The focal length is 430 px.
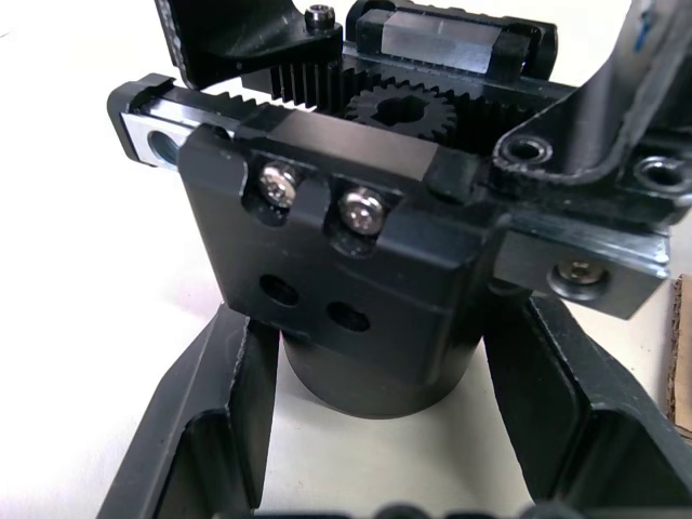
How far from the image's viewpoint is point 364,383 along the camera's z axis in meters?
0.074

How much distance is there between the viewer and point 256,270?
5.5 centimetres

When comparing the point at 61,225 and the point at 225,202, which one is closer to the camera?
the point at 225,202

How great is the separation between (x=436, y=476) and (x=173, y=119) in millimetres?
81

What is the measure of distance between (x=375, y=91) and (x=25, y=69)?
0.203 meters

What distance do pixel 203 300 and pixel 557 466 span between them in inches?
3.39

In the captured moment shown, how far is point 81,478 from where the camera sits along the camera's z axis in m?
0.083

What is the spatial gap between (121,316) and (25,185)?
0.070 metres

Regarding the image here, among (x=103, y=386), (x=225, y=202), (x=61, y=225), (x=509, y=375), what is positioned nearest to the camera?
(x=225, y=202)

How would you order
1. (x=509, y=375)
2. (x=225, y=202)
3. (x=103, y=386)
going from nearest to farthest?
(x=225, y=202), (x=509, y=375), (x=103, y=386)

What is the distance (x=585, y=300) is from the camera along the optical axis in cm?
5.1

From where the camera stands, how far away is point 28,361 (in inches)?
3.90

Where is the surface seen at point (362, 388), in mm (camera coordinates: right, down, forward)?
(3, 24, 76)

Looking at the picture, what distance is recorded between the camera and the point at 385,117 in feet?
0.224

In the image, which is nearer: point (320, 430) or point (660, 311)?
point (320, 430)

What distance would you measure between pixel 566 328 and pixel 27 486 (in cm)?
10.3

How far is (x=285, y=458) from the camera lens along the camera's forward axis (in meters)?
0.087

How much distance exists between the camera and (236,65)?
64 millimetres

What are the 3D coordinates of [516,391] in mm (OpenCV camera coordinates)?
(29, 23, 73)

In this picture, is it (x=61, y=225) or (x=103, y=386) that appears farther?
(x=61, y=225)

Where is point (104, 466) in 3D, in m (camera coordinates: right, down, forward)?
(-0.049, 0.043, 0.085)

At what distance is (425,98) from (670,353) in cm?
9.2

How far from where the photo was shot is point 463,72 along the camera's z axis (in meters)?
0.072
